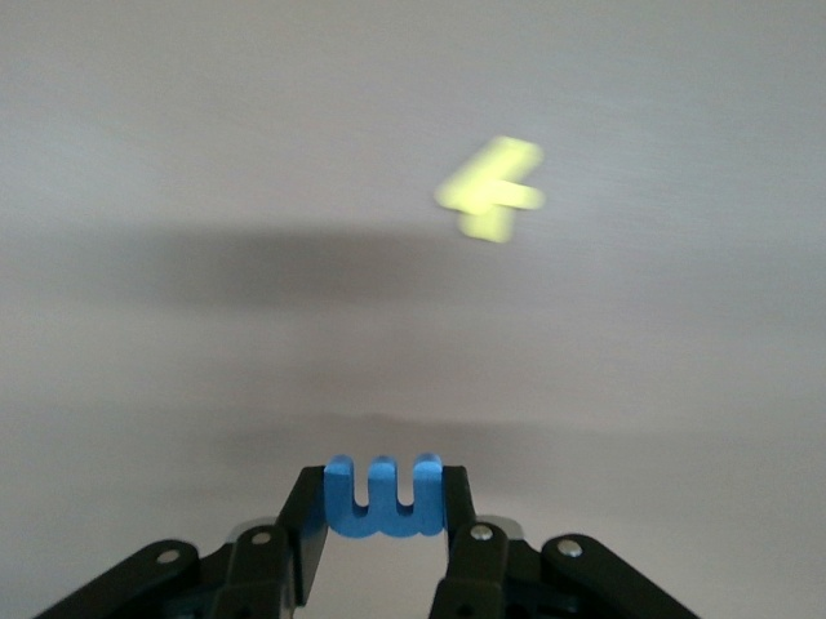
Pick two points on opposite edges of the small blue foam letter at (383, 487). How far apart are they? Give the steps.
True size: about 2.2 cm
Edge pixels: (383, 457), (385, 535)
Apparent size = sqrt((385 - 383)^2 + (535 - 457)^2) = 78 px
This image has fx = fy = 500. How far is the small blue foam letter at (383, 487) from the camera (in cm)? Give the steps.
Distance = focal length * true size / apparent size = 500 * 2.2 / 78 = 14.1 cm
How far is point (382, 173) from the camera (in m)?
0.18
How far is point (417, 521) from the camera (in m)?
0.15
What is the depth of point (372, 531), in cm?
14.5
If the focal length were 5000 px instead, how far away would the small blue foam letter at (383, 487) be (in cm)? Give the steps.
Distance = focal length * true size / apparent size = 5000 * 2.2 / 78 = 141.0 cm
